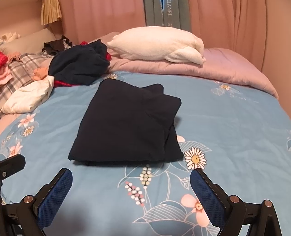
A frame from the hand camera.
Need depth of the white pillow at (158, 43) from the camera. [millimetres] 608 millimetres
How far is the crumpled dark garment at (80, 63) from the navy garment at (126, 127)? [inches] 18.9 inches
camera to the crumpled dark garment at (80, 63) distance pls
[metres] 0.598 metres
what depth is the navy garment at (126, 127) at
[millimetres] 323 millimetres
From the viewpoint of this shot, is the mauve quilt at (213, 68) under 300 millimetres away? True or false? False
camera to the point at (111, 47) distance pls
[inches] 27.6 inches
